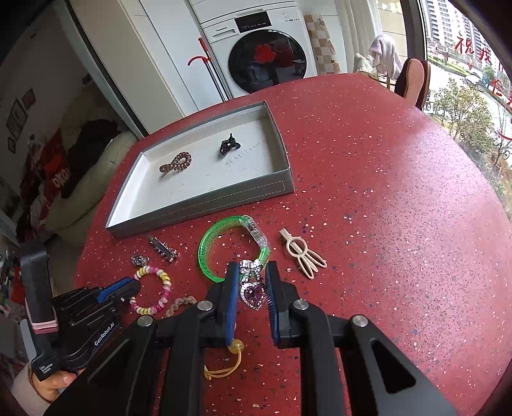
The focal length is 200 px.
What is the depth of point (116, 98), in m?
0.773
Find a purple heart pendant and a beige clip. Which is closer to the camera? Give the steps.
Purple heart pendant: pixel (253, 295), depth ≈ 11.9 cm
Beige clip: pixel (302, 252), depth ≈ 17.4 cm
Compare the depths: 11.9 < 17.4
Closer to the camera: purple heart pendant
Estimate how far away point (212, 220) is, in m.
0.237
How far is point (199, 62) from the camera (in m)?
0.932
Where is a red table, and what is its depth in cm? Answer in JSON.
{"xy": [384, 224], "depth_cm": 16.5}
